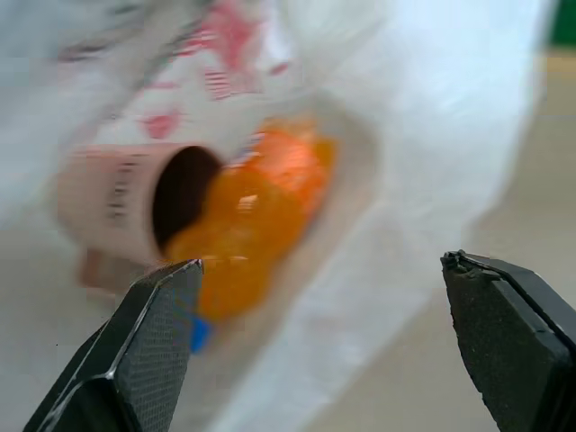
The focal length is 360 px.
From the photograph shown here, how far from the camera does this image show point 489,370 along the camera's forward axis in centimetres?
7.8

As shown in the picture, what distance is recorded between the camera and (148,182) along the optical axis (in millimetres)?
155

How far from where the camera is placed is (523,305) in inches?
2.71

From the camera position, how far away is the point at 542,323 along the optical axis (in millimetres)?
65

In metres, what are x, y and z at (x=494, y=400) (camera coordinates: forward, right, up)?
(0.076, 0.046, -0.040)

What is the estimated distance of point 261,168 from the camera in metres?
0.175

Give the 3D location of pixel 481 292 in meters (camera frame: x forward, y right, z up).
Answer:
(0.080, 0.045, -0.017)

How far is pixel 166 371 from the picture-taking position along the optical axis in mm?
75

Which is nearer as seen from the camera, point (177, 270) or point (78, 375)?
point (78, 375)

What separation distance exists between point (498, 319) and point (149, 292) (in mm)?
73

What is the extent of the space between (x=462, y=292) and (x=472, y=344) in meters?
0.012

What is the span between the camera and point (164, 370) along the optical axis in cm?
7.4

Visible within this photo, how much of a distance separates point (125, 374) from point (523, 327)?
73 millimetres

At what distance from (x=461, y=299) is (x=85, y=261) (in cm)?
18.0

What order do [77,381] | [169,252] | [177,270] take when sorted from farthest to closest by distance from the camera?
[169,252], [177,270], [77,381]

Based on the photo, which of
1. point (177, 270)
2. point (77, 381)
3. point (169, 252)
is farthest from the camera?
point (169, 252)

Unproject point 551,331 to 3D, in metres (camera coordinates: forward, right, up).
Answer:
(0.063, 0.048, -0.021)

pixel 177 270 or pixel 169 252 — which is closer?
pixel 177 270

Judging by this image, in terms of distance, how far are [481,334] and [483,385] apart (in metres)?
0.012

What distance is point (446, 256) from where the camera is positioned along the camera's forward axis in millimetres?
100

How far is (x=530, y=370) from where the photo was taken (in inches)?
2.49

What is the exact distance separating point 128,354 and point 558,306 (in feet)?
0.262

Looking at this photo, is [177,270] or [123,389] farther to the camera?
[177,270]
